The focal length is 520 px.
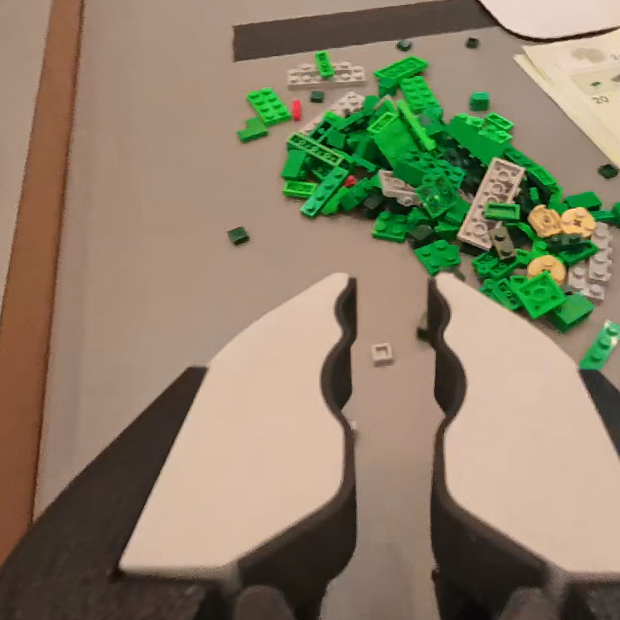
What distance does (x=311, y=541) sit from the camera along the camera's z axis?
2.71 inches

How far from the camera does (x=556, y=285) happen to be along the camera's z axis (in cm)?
20.4

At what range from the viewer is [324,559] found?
2.85 inches

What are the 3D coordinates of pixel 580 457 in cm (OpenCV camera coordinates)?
(4.1, 2.2, 7.2)

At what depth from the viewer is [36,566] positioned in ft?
0.225

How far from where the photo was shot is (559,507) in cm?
6.5

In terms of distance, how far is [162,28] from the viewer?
1.279 feet

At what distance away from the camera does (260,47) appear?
364 millimetres

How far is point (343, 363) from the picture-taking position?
0.101m

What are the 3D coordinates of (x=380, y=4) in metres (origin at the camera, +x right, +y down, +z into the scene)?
(0.058, -0.228, 0.389)

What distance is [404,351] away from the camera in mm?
212

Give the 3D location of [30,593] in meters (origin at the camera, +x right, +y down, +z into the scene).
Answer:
(-0.031, 0.033, 0.066)
